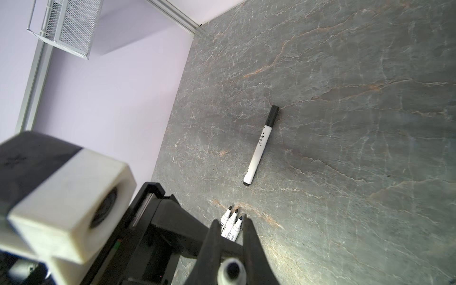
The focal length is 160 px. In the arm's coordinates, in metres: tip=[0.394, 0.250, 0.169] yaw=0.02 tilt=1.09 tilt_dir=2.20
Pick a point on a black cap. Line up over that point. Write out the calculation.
Black cap: pixel (274, 109)
Spot straight below the gripper: (324, 213)
Gap right in the image ≈ -0.043 m
Gap up in the image ≈ 0.146 m
Image right, in the arm's axes = (cos(yaw), sin(yaw)) = (cos(0.02), sin(0.02)) = (1.000, 0.020)
Image up, in the arm's axes = (-sin(yaw), cos(yaw)) = (-0.020, 1.000)
Move = gap right · image right + gap up · image up = -0.043 · (1.000, 0.020) + 0.146 · (-0.020, 1.000) = (-0.046, 0.145) m
New position = tip + move = (0.394, 0.250) + (-0.046, 0.145) = (0.348, 0.395) m
Distance to move = √((-0.046)² + 0.145²) = 0.152 m
Lined up already (within 0.02 m)? 0.152 ≥ 0.02, so no
